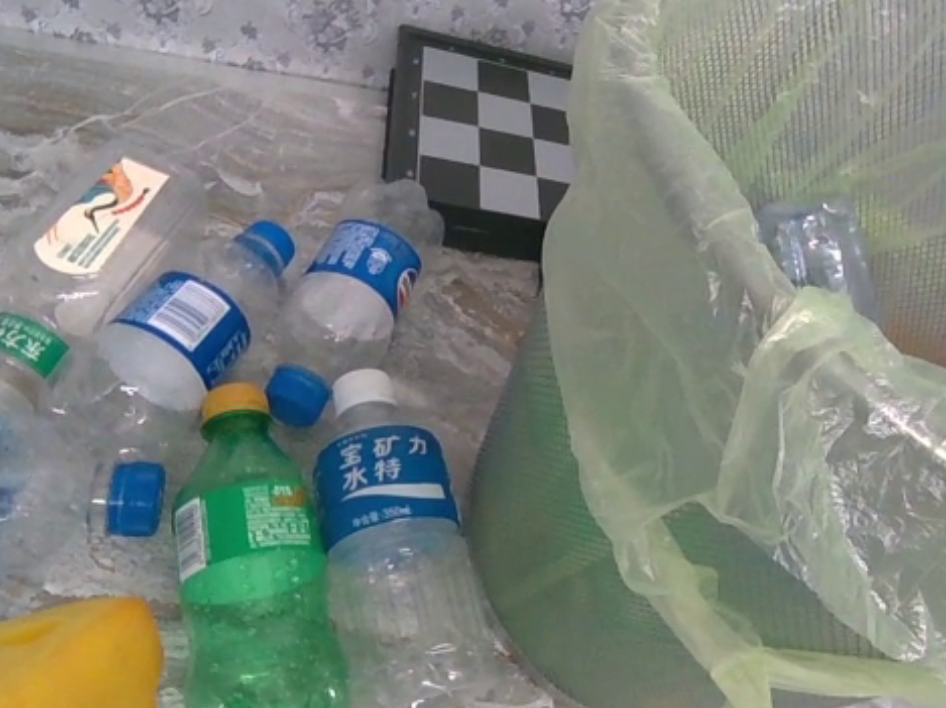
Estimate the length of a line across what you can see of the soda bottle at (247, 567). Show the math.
True size ≈ 5.6 cm
Opposite edges: (180, 580), (323, 554)
Size in pixels = sqrt((323 - 180)^2 + (580 - 554)^2) = 145 px
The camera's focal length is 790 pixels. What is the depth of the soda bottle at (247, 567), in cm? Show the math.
Depth = focal length * true size / size in pixels = 790 * 5.6 / 145 = 30.5 cm
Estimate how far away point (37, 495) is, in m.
0.32
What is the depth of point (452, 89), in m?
0.56
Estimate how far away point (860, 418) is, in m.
0.14
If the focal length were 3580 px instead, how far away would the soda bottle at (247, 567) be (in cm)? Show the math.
Depth = focal length * true size / size in pixels = 3580 * 5.6 / 145 = 138.3 cm
